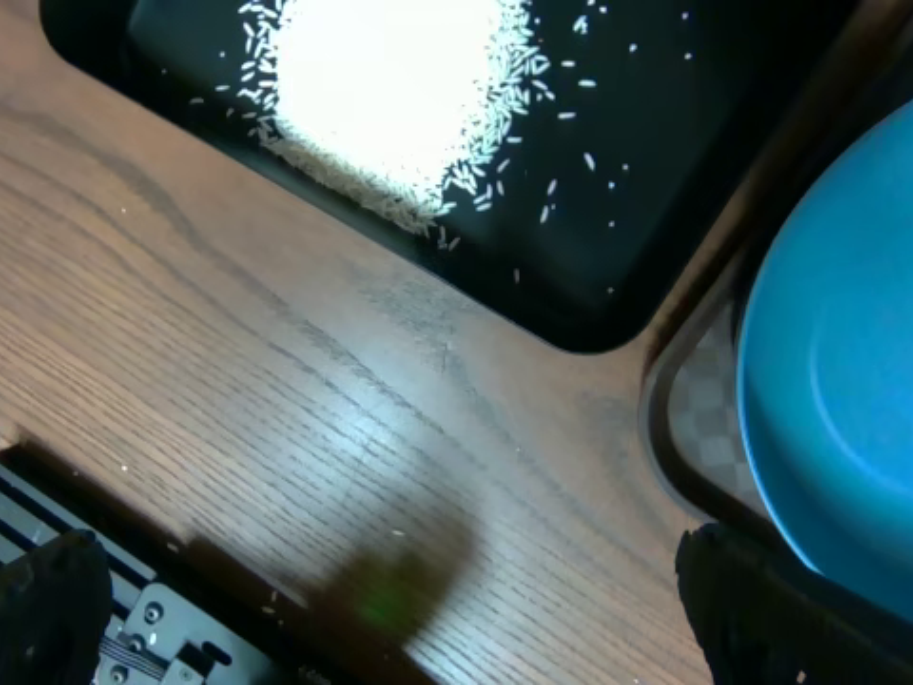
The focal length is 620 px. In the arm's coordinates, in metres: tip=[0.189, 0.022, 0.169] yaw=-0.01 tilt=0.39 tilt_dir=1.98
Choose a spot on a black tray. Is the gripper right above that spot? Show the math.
Black tray: at (678, 115)
Where the gripper would land: (454, 381)
Gap right in the image ~ 0.086 m
Gap up in the image ~ 0.110 m
Image right, in the arm's axes = (cos(yaw), sin(yaw)) = (cos(-0.01), sin(-0.01)) = (1.000, -0.010)
Image up, in the arm's axes = (-sin(yaw), cos(yaw)) = (0.010, 1.000)
Move = gap right * image right + gap up * image up = 0.086 * (1.000, -0.010) + 0.110 * (0.010, 1.000) = (0.087, 0.109) m
Goal = tip + move = (0.189, 0.022) + (0.087, 0.109) = (0.276, 0.131) m
Length of the move = sqrt(0.087**2 + 0.109**2) = 0.139 m
Lined up (within 0.02 m)? 0.139 >= 0.02, so no
